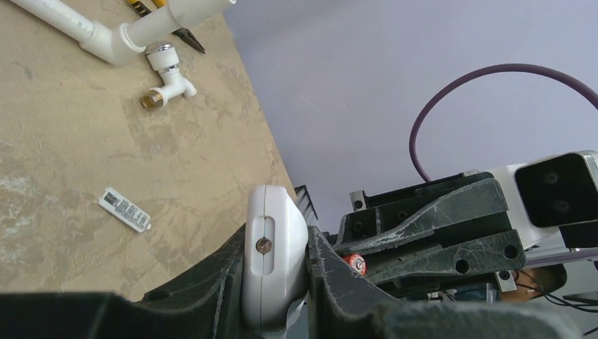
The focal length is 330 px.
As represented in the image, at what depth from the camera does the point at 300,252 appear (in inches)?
4.28

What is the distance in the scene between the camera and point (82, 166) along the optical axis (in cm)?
32.3

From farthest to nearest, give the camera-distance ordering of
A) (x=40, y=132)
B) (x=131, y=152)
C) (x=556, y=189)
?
(x=131, y=152), (x=40, y=132), (x=556, y=189)

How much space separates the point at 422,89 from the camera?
71.2cm

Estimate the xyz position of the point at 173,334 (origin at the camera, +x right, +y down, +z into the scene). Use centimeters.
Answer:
(-1.8, 2.3, 4.6)

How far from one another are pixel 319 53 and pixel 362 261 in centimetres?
66.4

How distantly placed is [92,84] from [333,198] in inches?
23.68

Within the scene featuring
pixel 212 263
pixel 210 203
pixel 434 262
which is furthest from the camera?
pixel 210 203

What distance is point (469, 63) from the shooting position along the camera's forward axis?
674 mm

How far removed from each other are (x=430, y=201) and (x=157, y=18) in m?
0.323

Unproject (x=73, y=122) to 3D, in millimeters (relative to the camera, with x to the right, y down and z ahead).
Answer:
(-226, -48, 328)

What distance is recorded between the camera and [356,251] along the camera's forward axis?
158mm

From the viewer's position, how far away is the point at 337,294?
73mm

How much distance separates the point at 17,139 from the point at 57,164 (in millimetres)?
36

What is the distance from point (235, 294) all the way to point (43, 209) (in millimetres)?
279

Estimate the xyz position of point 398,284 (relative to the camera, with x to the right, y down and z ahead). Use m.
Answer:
(0.060, 0.069, 0.197)

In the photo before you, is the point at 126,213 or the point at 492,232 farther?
the point at 126,213

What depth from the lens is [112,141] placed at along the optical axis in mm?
363

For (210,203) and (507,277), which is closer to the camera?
(507,277)

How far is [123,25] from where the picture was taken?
1.187ft

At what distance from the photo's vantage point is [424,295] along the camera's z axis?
20.8 centimetres

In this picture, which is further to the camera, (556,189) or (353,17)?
(353,17)

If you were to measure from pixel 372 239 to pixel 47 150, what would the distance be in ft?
0.990
